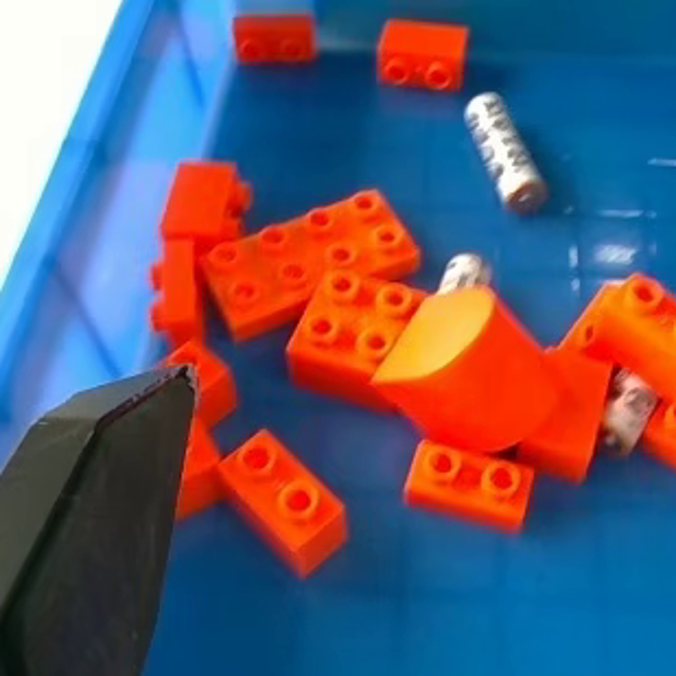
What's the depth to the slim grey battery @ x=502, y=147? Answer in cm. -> About 26.8 centimetres.
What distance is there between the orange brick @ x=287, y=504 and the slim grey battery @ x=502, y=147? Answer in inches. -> About 5.3 inches.
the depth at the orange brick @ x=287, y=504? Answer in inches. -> About 7.6 inches.
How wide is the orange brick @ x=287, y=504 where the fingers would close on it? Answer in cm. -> About 1.7 centimetres.
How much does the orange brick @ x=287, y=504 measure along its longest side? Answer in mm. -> About 32 millimetres.
